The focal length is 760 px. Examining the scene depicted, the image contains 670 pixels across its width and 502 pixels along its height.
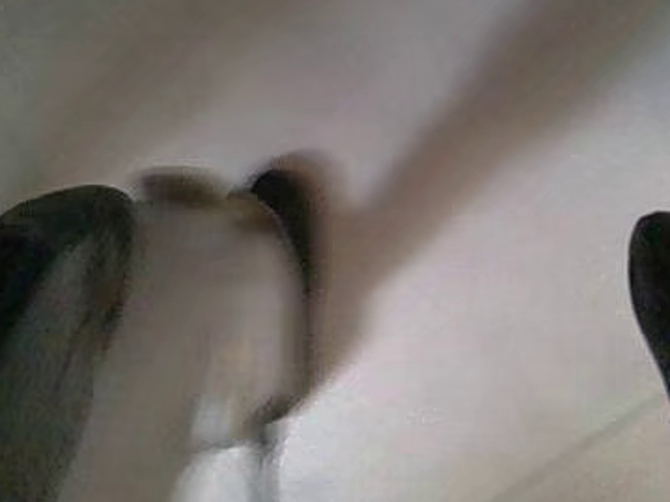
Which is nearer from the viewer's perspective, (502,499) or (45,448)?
(45,448)

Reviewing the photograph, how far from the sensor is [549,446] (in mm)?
641

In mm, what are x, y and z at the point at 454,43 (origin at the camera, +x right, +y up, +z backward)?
(94, 163, -583)

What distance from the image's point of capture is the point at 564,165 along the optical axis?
602mm

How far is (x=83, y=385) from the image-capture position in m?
0.091

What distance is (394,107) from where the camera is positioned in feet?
1.938

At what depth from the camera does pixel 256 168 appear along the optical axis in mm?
599

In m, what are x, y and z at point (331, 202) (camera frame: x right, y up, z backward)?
(-0.003, 0.039, -0.605)

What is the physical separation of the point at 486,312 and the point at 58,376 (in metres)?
0.561

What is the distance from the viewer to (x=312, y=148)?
59.6 centimetres

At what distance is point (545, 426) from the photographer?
0.638 m

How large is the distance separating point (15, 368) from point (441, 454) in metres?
0.601

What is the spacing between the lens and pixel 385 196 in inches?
23.85

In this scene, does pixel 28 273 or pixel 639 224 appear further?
pixel 639 224

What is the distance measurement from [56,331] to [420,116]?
0.536 meters

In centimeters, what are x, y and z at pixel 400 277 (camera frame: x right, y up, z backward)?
(5.2, -2.0, -61.6)

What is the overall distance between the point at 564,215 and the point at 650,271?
532 mm

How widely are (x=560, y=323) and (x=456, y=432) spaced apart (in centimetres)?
12.3

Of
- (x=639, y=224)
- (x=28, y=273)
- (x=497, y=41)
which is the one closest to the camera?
(x=28, y=273)

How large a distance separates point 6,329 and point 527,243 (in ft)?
1.883

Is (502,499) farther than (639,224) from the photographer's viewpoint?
Yes

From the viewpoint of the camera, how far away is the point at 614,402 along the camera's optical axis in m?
0.636

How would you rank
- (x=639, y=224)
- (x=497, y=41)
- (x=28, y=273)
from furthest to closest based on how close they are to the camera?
(x=497, y=41)
(x=639, y=224)
(x=28, y=273)
